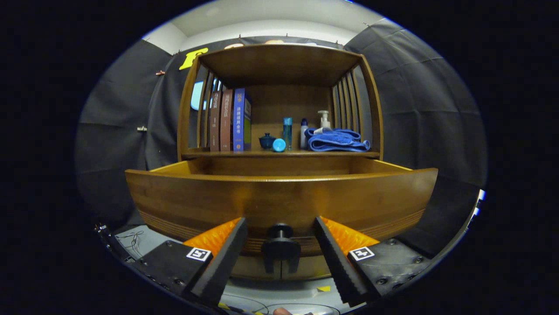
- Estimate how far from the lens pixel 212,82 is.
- 16.3 in
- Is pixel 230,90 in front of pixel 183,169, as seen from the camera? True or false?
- false
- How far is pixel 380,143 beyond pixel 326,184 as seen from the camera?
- 7.2 in
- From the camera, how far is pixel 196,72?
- 11.4 in
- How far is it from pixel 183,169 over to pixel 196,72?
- 13.3 in
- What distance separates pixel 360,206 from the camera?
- 5.4 in
